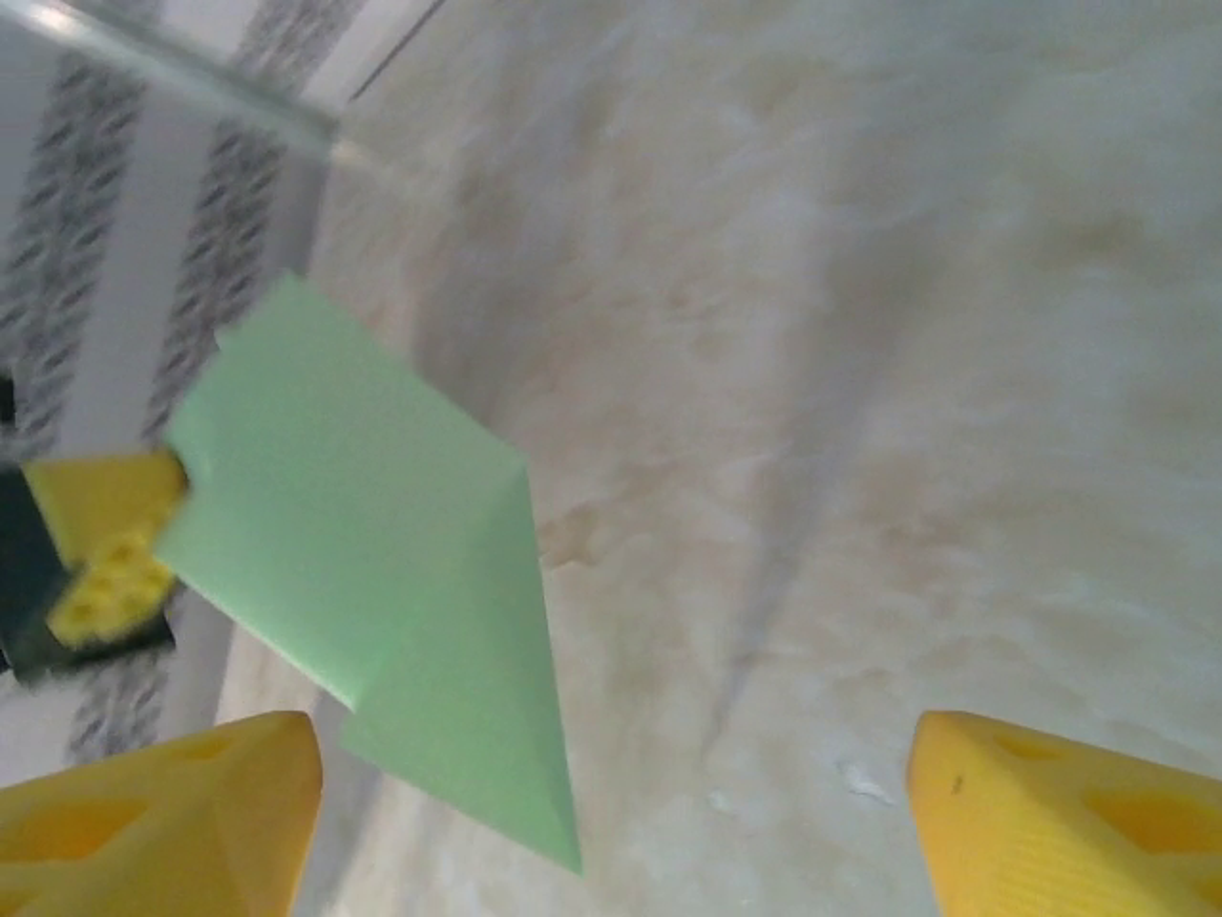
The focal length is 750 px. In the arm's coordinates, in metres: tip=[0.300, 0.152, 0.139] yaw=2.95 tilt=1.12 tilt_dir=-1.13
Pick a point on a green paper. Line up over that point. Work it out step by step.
Green paper: pixel (354, 520)
Where the gripper would land: (1048, 745)
Gap right in the picture ≈ -0.130 m
Gap up in the picture ≈ 0.063 m
Picture right, in the arm's axes = (cos(yaw), sin(yaw)) = (cos(2.95), sin(2.95)) = (-0.982, 0.190)
Picture up, in the arm's axes = (-sin(yaw), cos(yaw)) = (-0.190, -0.982)
Move = gap right * picture right + gap up * picture up = -0.130 * (-0.982, 0.190) + 0.063 * (-0.190, -0.982) = (0.116, -0.087) m
Goal = tip + move = (0.300, 0.152) + (0.116, -0.087) = (0.416, 0.065) m
Distance to move = sqrt(0.116^2 + (-0.087)^2) = 0.145 m
Lined up already (within 0.02 m)? 0.145 >= 0.02, so no
